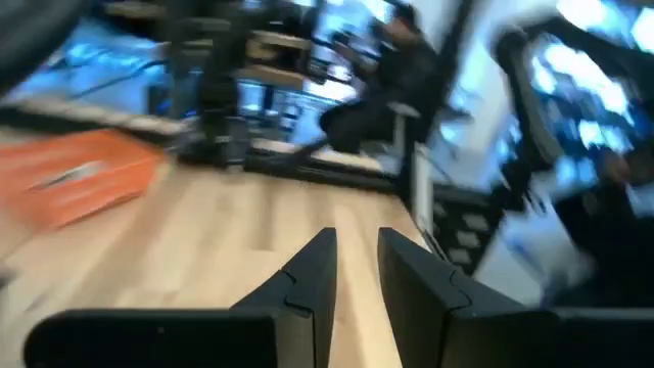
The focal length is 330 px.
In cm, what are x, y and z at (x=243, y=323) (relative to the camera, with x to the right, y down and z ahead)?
(-0.9, 1.4, 3.5)

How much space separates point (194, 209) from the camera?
0.46 m

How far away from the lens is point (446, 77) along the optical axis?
21.48 inches

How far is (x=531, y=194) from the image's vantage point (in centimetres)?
67.7

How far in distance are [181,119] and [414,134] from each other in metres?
0.40

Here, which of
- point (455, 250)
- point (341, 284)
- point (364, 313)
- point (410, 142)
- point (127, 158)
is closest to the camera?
point (364, 313)

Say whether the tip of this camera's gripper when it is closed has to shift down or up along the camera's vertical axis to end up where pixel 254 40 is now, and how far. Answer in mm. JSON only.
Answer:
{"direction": "up", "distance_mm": 167}

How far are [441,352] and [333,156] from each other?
0.66m

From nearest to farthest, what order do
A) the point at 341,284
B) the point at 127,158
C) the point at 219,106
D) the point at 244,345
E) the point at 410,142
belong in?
1. the point at 244,345
2. the point at 341,284
3. the point at 127,158
4. the point at 219,106
5. the point at 410,142

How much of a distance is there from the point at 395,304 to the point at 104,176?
0.41 meters

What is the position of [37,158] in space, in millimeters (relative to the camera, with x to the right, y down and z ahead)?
(-361, -35, 405)

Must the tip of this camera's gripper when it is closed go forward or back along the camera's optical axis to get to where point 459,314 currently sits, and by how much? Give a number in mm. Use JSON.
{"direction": "back", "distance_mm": 53}

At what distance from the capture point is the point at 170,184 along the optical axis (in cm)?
49.9

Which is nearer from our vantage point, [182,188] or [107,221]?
[107,221]

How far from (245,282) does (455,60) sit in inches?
18.19

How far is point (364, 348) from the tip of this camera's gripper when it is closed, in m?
0.25

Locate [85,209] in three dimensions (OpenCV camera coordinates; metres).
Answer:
(-0.280, 0.025, 0.376)

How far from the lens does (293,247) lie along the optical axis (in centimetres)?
43.3

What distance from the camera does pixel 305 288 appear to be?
0.07 metres

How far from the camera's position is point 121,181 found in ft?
1.33

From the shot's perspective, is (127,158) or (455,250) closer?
(127,158)

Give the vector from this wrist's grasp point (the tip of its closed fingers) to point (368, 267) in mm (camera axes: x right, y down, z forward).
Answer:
(41, 85, 321)

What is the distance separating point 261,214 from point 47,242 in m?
0.24

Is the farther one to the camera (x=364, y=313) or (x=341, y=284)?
(x=341, y=284)

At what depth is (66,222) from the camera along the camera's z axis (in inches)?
14.28

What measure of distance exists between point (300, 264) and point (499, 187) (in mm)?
726

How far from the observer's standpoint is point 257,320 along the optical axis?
0.04 metres
